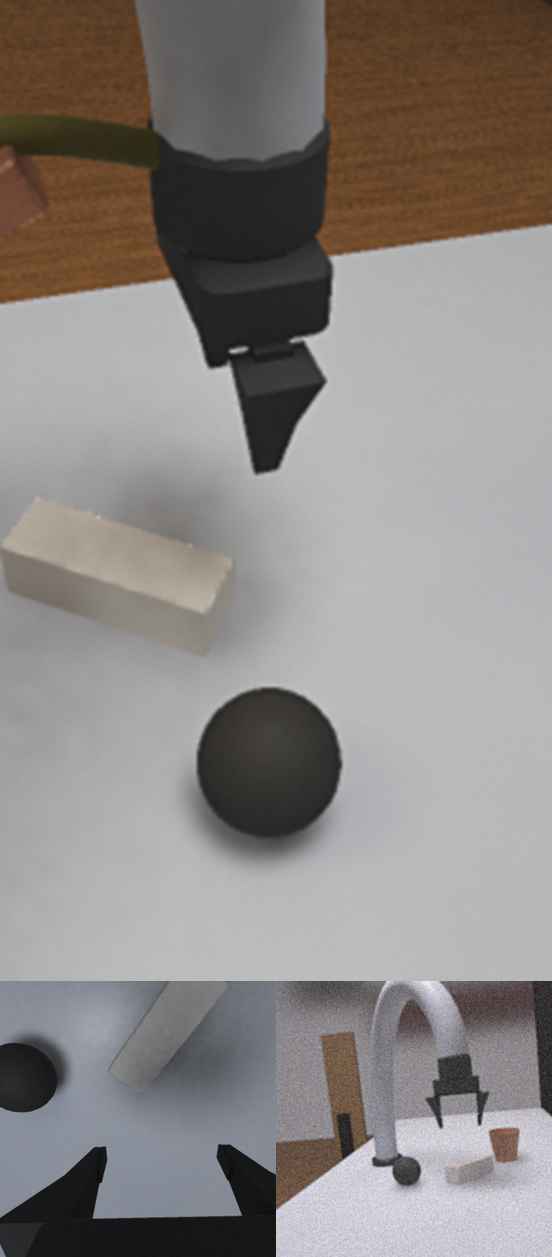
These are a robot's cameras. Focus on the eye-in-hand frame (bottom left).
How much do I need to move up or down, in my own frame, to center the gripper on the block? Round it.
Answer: up 3 inches
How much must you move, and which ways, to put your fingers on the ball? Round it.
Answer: left 5 inches / up 1 inch / forward 3 inches
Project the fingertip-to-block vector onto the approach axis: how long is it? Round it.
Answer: approx. 3 inches
